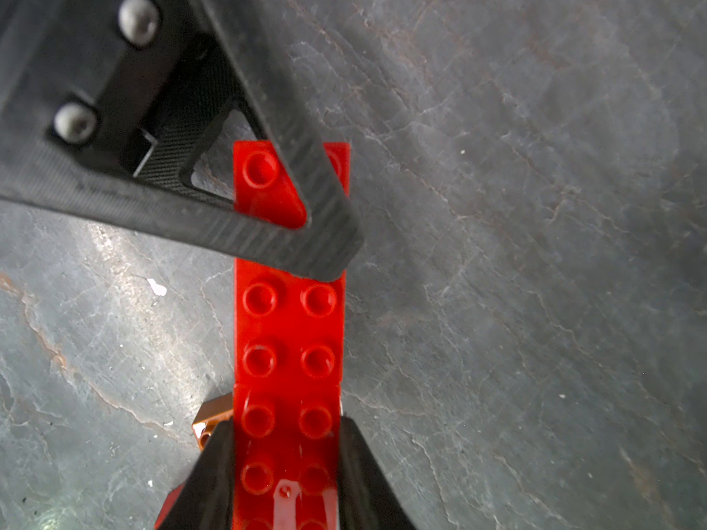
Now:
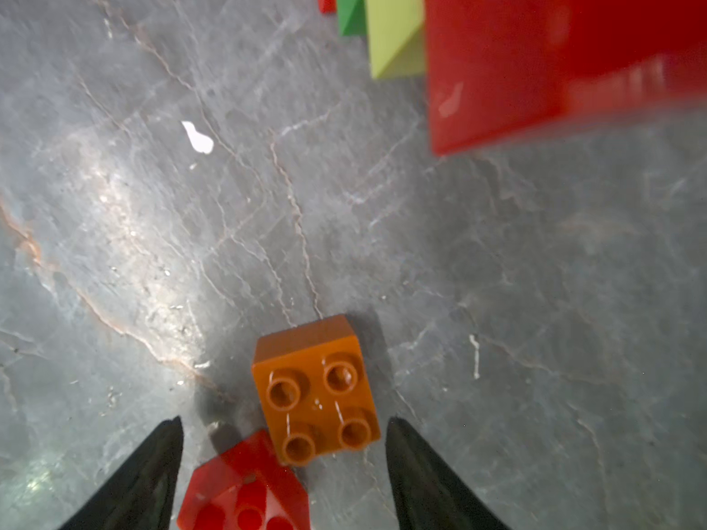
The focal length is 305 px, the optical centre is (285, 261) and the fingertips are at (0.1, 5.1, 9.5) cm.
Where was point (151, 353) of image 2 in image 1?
[136, 418]
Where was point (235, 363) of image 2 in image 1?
[188, 421]
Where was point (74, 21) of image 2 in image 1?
[82, 230]
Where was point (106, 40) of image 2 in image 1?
[102, 238]
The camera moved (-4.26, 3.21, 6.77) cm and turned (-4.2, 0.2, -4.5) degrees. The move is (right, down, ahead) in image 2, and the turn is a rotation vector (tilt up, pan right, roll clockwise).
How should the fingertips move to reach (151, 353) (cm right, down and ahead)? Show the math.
Same point in image 1: (136, 418)
Lens distortion: small, but non-square pixels can throw off triangulation
Estimated depth ~ 10.7 cm
Right of the camera ~ -4.7 cm
Down from the camera ~ 3.0 cm
Offset = (right, down, depth) - fingertips = (-4.7, 3.0, 10.7) - (0.1, 5.1, 9.5) = (-4.8, -2.1, 1.2) cm
Would closing now pinch that exact spot? no
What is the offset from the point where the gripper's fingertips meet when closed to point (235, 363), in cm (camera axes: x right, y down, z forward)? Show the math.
Same point in image 1: (188, 421)
Lens distortion: small
With the camera's turn undone = (188, 421) rotated by (4.2, -0.2, 4.5) degrees = (179, 386)
Parallax in x = 179 - 235 = -56 px
Pixels from centre = 179 - 285 = -106 px
Depth = (focal length * move right - pixels from centre * move ahead) / parallax = (305 * (-4.26) - (-106) * 6.77) / (-56) = (-1299.3 - (-717.62)) / (-56) = -581.68 / (-56) = 10.4 cm
Right of the camera ~ -1.7 cm
Down from the camera ~ 3.2 cm
Offset = (right, down, depth) - fingertips = (-1.7, 3.2, 10.4) - (0.1, 5.1, 9.5) = (-1.8, -1.9, 0.9) cm
Would closing now pinch that exact spot? no
